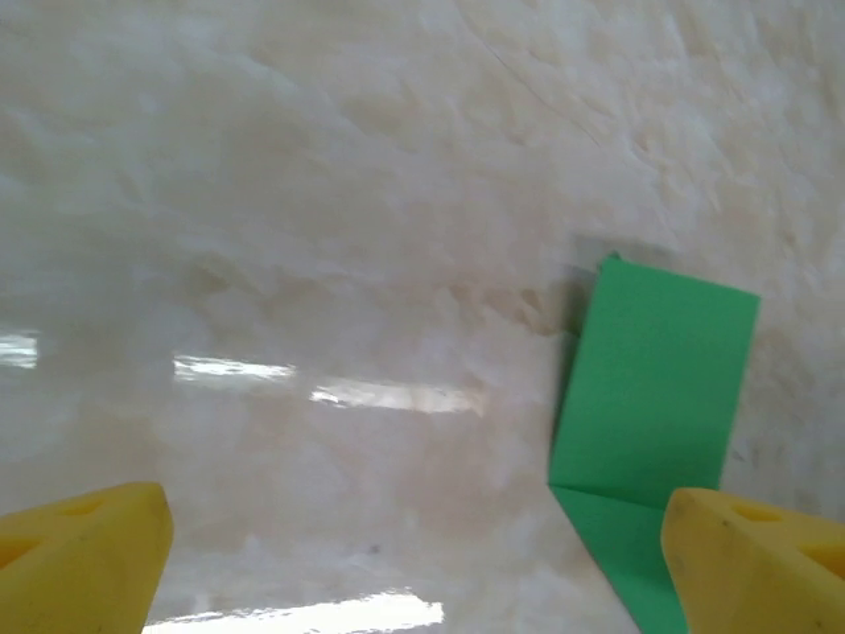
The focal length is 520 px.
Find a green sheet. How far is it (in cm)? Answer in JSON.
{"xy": [652, 395], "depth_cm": 21.9}
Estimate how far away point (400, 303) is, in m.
0.19
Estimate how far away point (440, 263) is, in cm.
20.3
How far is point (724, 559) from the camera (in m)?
0.08
